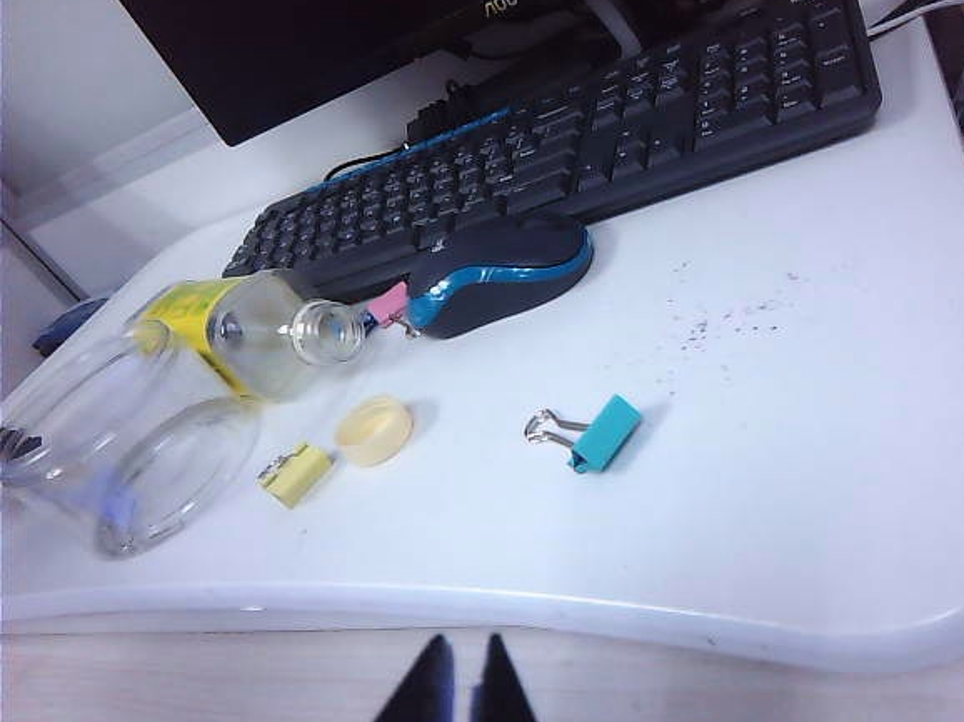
Going by the photo, to move the black keyboard @ <586, 127> to where the pale yellow disc is, would you go right or left?
A: left B: right
A
Horizontally, does moving the gripper right lead away from the teal clip?
A: No B: Yes
A
Is the teal clip closer to the camera than the black keyboard @ <586, 127>? Choose closer if so, farther if not.
A: farther B: closer
B
To reach the teal clip, which vertical direction in the picture must the black keyboard @ <586, 127> travel?
A: down B: up
A
For the pale yellow disc to reach the black keyboard @ <586, 127>, which vertical direction in the image does it need to move?
A: up B: down
A
